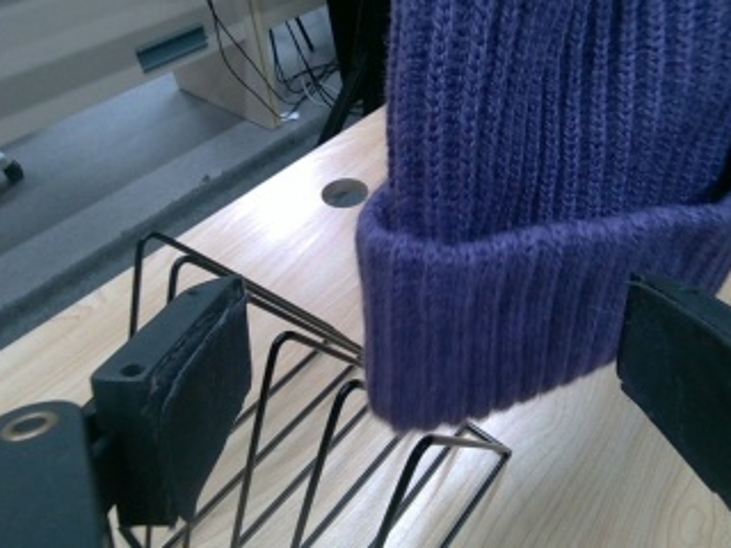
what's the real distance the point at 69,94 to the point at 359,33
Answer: The point at 359,33 lies at a distance from the point at 69,94 of about 76.7 centimeters.
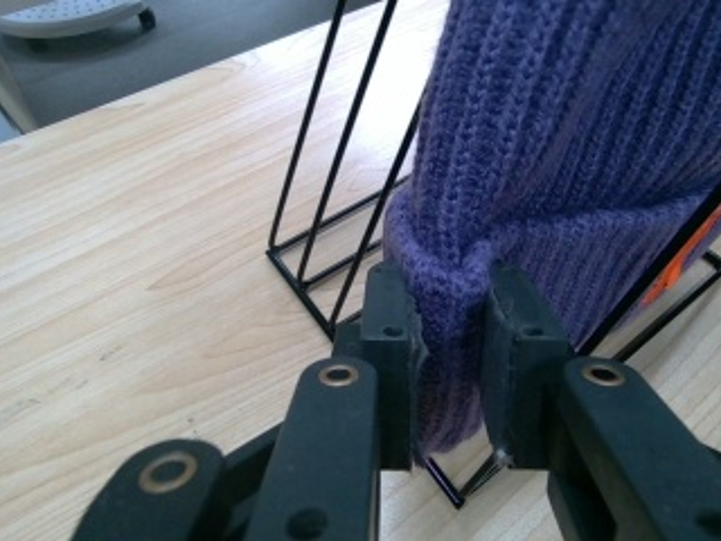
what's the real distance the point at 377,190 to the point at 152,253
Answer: The point at 152,253 lies at a distance from the point at 377,190 of about 13.3 centimeters.
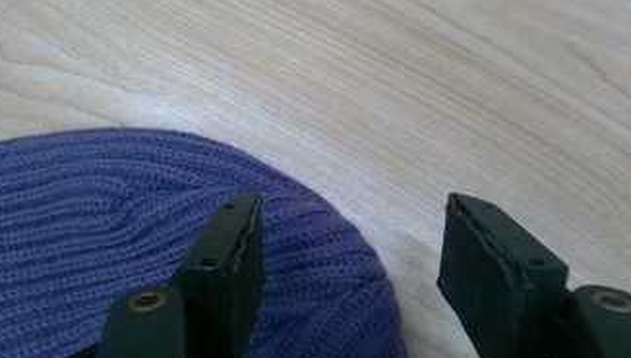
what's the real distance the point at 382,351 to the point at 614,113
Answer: The point at 614,113 lies at a distance from the point at 382,351 of about 11.9 centimeters.
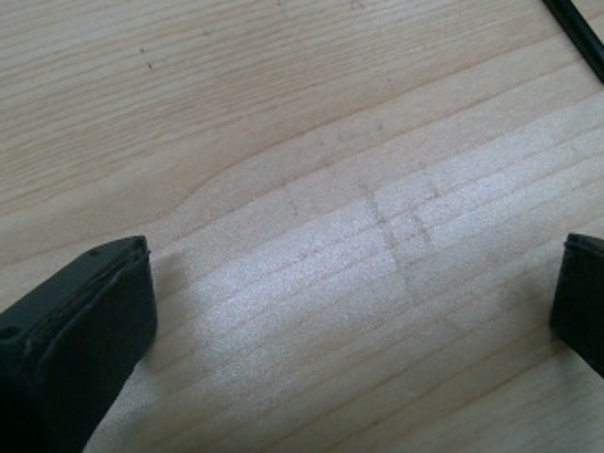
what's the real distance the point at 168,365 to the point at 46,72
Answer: The point at 46,72 lies at a distance from the point at 168,365 of about 9.2 centimeters.
